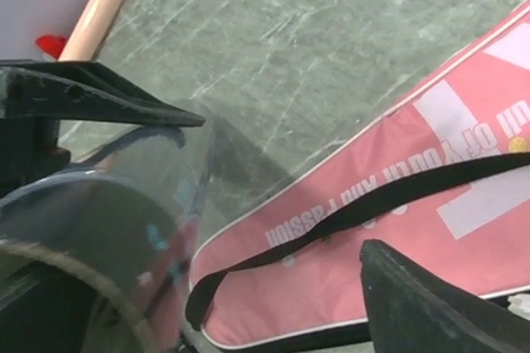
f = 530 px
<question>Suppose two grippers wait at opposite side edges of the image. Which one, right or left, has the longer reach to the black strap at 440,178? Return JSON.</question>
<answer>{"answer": "left"}</answer>
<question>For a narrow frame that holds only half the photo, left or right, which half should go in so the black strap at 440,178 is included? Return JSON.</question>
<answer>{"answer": "right"}</answer>
